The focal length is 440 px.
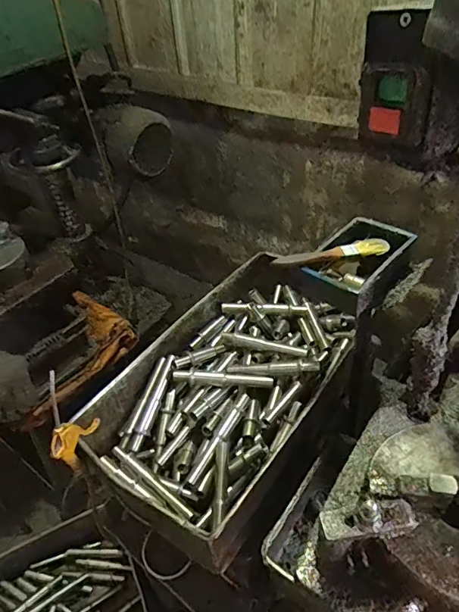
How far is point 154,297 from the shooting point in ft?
5.236

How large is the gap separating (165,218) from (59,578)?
1.472 m

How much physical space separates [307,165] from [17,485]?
4.799 feet

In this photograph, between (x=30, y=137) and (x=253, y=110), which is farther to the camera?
(x=253, y=110)

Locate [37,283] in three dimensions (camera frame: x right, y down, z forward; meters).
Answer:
(-0.500, -0.058, 1.140)

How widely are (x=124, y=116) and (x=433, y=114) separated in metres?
1.045

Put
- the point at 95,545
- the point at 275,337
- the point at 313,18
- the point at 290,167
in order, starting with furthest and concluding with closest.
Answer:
1. the point at 290,167
2. the point at 95,545
3. the point at 313,18
4. the point at 275,337

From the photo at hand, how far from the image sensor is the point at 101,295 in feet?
4.676

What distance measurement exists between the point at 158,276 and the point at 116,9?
117.2 centimetres

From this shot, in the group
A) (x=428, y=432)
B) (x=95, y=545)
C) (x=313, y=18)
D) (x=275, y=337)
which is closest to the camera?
(x=428, y=432)

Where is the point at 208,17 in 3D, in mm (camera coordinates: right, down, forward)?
(-61, -850, 1290)

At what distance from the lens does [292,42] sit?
3.750 ft

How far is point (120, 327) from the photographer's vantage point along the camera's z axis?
129.7cm

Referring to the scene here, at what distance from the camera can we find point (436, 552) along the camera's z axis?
1.450 ft

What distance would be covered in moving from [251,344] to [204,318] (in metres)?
0.136

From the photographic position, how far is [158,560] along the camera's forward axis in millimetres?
858

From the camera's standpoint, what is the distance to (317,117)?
1240 mm

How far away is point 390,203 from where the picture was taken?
132.4 cm

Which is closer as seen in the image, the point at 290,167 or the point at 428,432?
the point at 428,432

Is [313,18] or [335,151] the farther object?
[335,151]

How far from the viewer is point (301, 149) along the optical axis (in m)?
1.398

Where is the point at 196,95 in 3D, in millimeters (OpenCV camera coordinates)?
(-115, -736, 1535)

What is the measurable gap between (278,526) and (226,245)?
143.1 centimetres
